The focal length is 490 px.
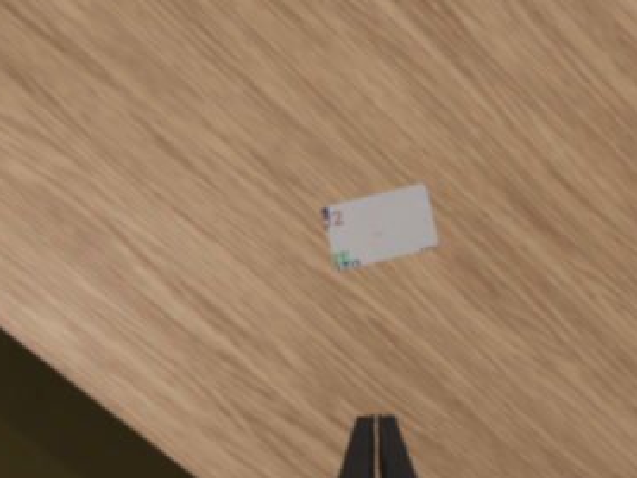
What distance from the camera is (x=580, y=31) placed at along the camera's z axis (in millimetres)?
349

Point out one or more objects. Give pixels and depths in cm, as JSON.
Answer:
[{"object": "card", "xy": [380, 226], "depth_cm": 39.1}]

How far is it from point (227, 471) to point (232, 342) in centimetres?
11.8

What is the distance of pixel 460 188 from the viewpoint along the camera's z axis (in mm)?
381

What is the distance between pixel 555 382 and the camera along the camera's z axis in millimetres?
410

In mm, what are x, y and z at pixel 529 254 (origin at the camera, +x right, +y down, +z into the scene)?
(174, 13, 388)

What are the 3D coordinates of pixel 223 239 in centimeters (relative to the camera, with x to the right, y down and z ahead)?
(-7.4, -0.1, 40.3)

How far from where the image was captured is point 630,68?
352mm

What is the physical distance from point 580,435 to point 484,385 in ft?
0.33

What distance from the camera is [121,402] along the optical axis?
1.437 ft

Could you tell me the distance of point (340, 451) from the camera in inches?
17.14

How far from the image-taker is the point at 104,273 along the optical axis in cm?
41.5

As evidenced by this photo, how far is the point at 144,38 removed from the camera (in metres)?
0.37
